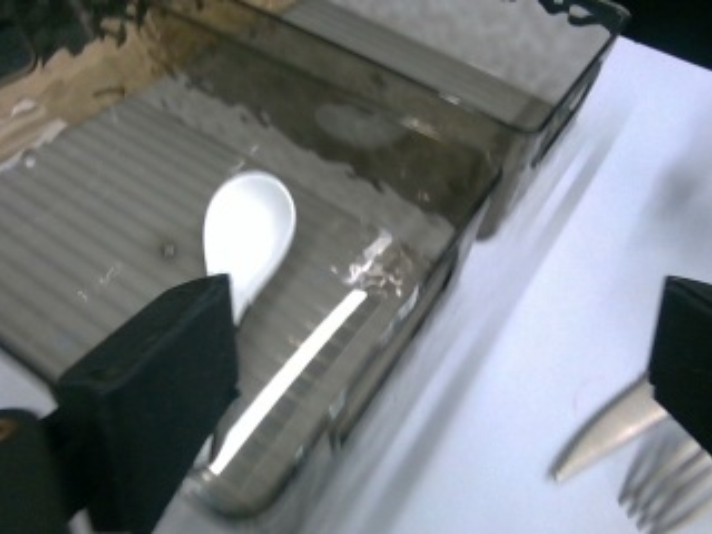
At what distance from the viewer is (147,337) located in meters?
0.07

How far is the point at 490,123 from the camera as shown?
0.673 ft

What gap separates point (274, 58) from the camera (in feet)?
0.73

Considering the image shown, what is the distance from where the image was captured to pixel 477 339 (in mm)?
228

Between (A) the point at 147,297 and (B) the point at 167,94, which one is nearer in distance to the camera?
(A) the point at 147,297

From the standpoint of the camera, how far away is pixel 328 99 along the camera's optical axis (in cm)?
22.2

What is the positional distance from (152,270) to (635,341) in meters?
0.24

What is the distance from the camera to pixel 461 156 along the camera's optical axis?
21.9 centimetres

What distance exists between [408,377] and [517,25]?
257 mm

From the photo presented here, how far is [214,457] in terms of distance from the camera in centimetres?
19.4

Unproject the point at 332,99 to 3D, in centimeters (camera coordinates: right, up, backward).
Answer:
(-1.0, 7.6, -22.0)

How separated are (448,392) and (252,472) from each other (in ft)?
0.29

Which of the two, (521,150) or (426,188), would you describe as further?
(426,188)

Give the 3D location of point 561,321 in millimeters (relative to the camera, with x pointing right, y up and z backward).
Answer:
(104, -28, -236)

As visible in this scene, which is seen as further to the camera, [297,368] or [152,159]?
[152,159]

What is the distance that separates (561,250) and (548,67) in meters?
0.15

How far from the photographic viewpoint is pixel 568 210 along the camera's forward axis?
280 millimetres
